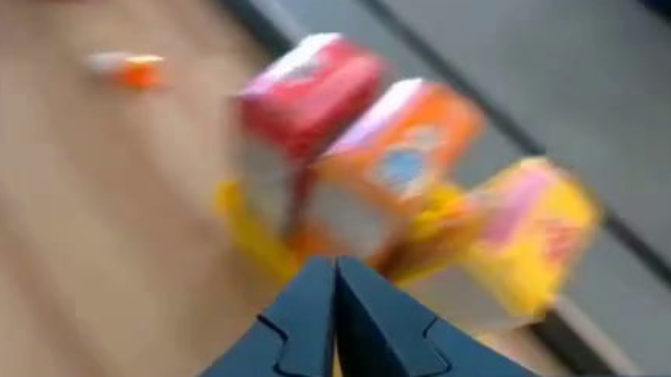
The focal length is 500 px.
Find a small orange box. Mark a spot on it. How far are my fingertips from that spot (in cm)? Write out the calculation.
Where the fingertips would meet: at (343, 279), depth ≈ 10.9 cm
Small orange box: at (393, 155), depth ≈ 20.7 cm
Ahead = object depth - fingertip depth = 20.7 - 10.9 = 9.8 cm
Right of the fingertips ≈ 3.0 cm
Down from the fingertips ≈ -3.4 cm
Total distance = √(ahead² + right² + down²) = √(9.8² + 3.0² + (-3.4)²) = 10.8 cm
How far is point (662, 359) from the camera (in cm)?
131.9
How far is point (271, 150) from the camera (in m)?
0.235
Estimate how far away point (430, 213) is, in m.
0.244
